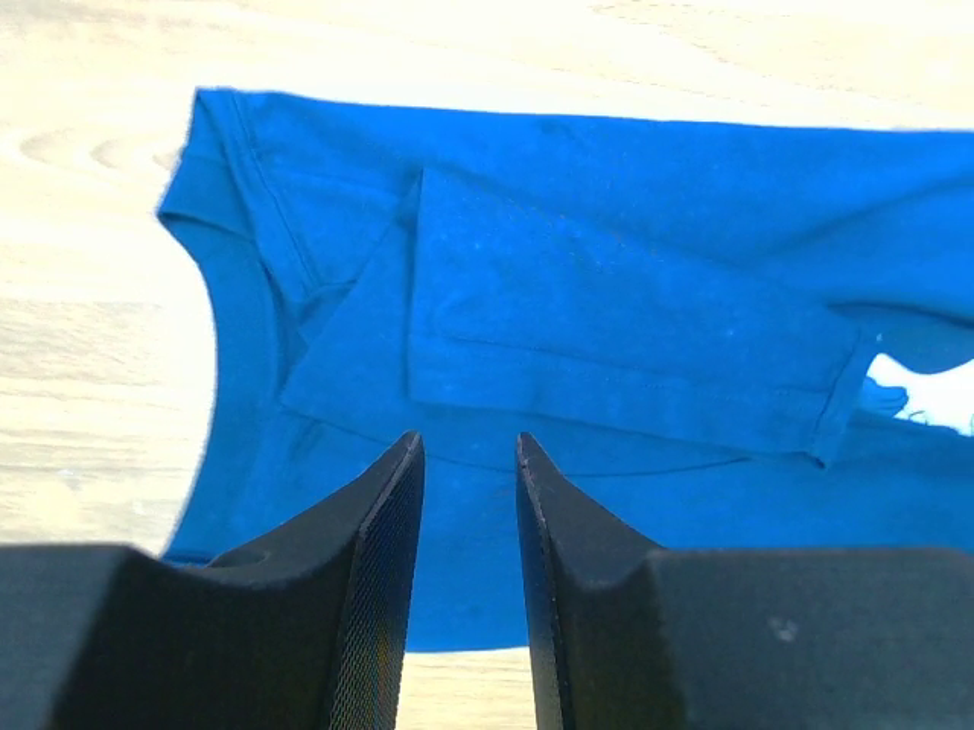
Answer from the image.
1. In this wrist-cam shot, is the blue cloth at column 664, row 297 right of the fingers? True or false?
true
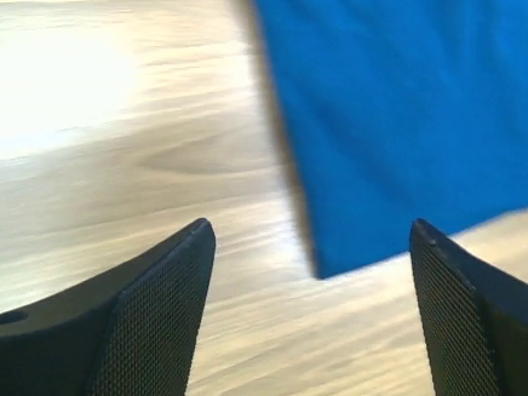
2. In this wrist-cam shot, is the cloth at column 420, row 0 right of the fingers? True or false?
true
